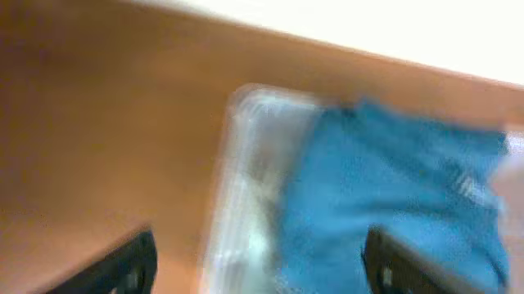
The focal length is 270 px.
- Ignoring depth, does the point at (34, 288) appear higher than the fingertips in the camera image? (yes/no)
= no
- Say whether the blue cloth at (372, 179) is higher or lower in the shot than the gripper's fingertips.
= higher
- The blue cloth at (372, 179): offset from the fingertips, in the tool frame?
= right: 0.121 meters, then down: 0.089 meters, then forward: 0.178 meters
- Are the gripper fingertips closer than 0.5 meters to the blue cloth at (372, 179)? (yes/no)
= yes
